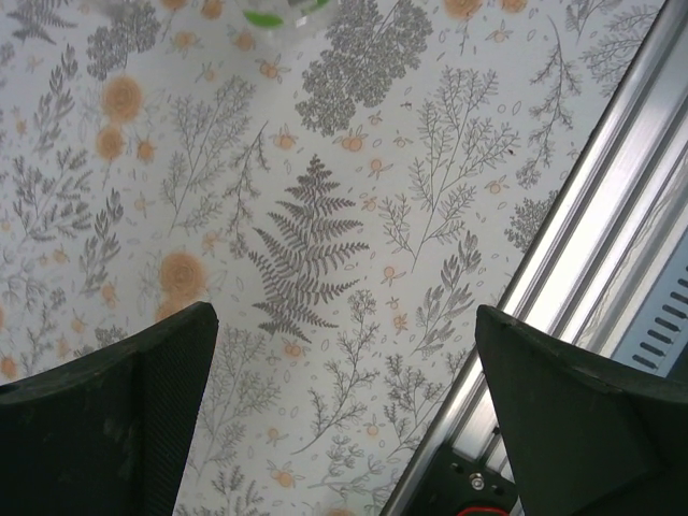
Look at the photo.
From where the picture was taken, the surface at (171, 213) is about 15.0 inches away.
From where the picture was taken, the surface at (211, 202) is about 14.8 inches away.
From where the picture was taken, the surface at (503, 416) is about 4.7 inches away.
